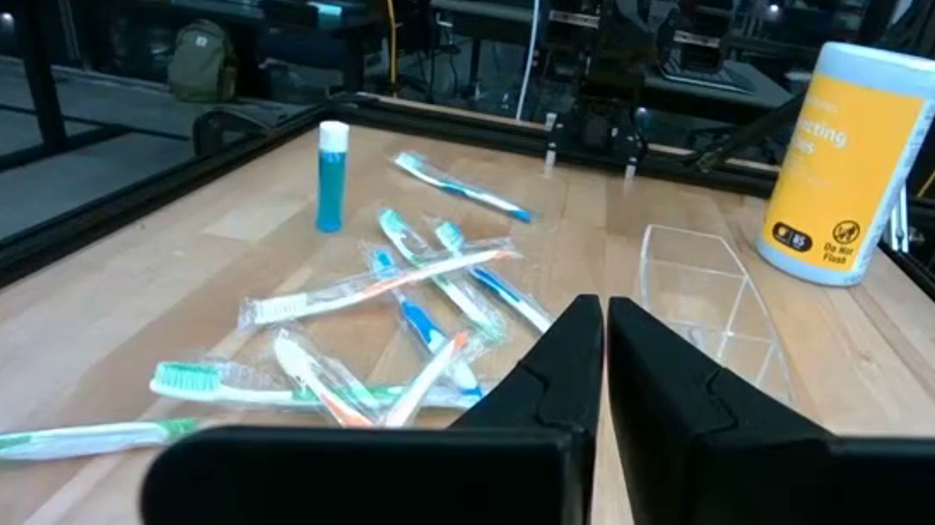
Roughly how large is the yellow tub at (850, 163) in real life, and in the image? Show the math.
Actual size ~ 21.4 cm
Edge pixels: (793, 275), (891, 53)
Size in the image = sqrt((891 - 793)**2 + (275 - 53)**2) = 243 px
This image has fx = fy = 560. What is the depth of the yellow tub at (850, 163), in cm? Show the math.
Distance = focal length * actual size / size in the image = 560 * 21.4 / 243 = 49.3 cm
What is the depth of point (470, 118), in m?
0.83
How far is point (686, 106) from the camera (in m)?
1.11
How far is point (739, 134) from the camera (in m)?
0.72
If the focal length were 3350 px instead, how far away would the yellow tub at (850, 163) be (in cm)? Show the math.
Distance = focal length * actual size / size in the image = 3350 * 21.4 / 243 = 295.0 cm
